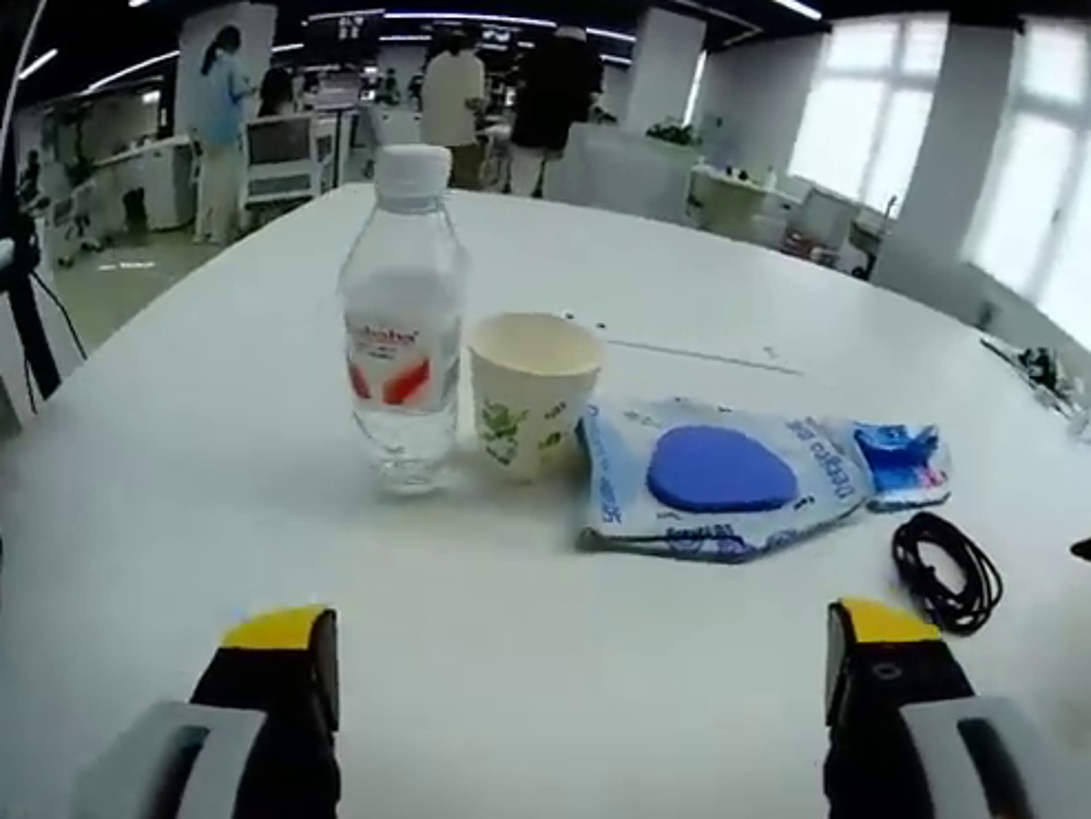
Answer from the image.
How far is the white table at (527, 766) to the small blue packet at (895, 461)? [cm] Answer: They're about 37.0 cm apart.
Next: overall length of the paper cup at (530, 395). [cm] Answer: That's around 9.5 cm.
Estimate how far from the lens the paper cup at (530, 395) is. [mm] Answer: The paper cup at (530, 395) sits about 227 mm away.
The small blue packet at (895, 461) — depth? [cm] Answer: About 34.4 cm from the camera.
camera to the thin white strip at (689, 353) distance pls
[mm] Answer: Estimated at 451 mm.
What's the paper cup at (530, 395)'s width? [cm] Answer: 6.1 cm, roughly.
